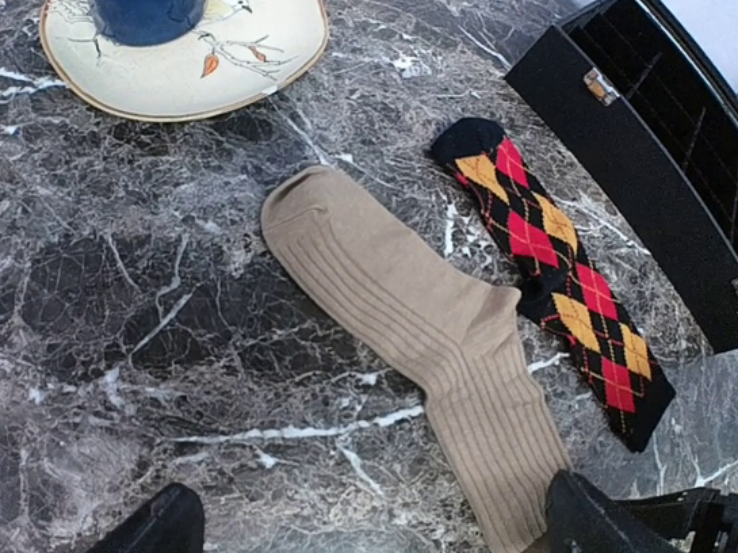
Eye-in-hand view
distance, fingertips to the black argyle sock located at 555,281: 10 in
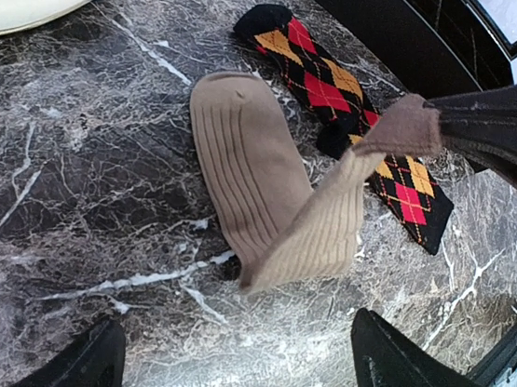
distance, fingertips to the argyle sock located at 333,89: 9 in
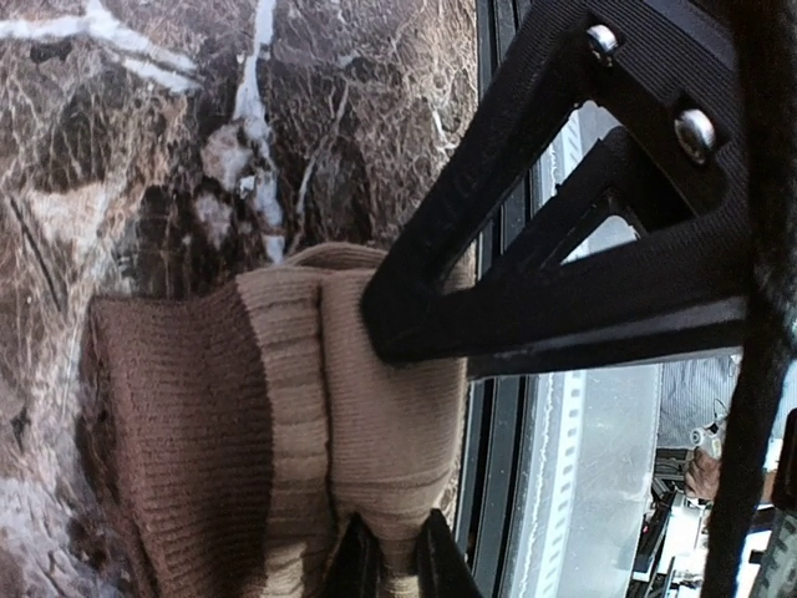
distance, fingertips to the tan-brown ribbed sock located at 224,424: 2 in
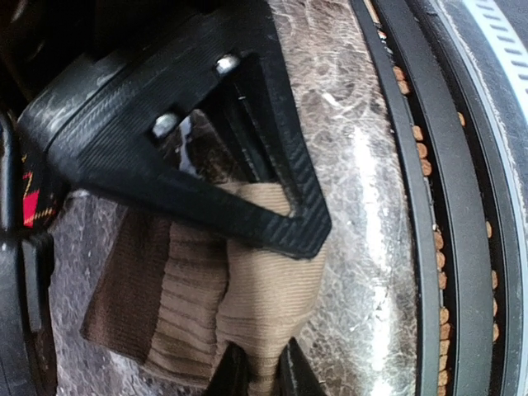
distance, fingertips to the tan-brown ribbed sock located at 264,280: 1 in
